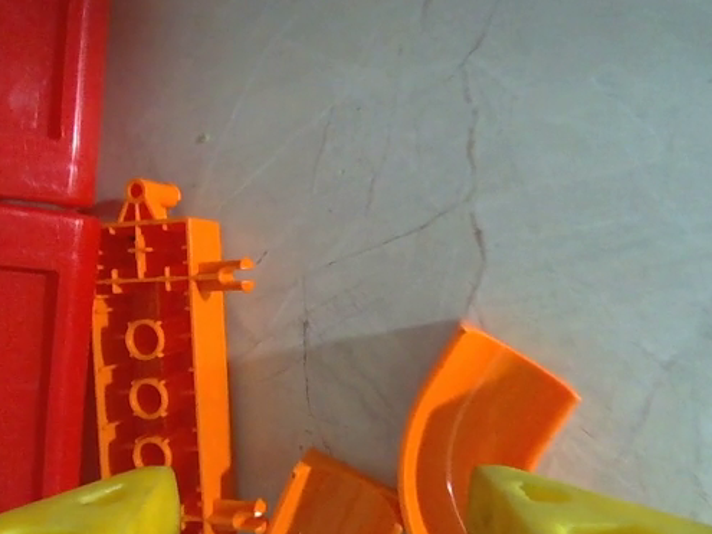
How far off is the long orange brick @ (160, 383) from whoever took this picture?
14.6 centimetres
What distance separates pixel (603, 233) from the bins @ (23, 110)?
14.6 centimetres
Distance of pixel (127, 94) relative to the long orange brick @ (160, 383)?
9.1 centimetres
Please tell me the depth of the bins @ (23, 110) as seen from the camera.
12.9 centimetres
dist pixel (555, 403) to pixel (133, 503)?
10.0 centimetres
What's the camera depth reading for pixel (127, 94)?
17.2 centimetres
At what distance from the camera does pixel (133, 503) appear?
7.3 centimetres
